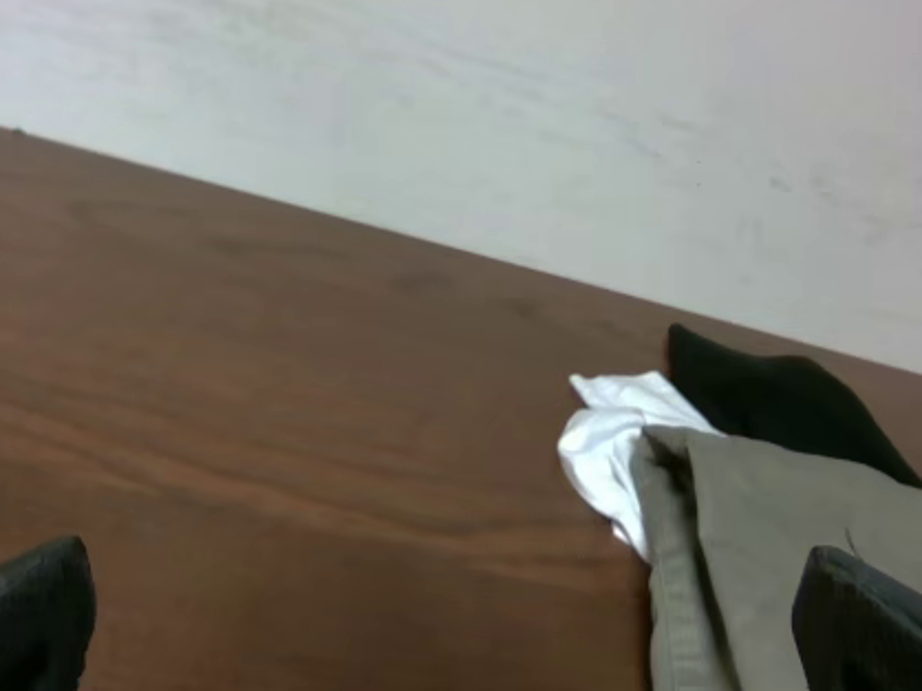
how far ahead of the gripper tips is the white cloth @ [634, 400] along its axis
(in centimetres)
about 33.7 centimetres
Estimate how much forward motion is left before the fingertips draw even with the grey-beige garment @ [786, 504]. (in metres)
about 0.198 metres
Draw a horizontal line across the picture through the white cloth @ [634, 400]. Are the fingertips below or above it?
below
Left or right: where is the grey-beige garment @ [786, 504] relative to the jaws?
right
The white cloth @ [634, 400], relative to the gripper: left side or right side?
right
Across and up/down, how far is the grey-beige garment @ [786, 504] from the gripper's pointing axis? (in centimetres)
15.7 centimetres right, 13.5 centimetres down
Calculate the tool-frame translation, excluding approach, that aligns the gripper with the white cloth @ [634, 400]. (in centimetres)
12.2 centimetres right, 15.9 centimetres down
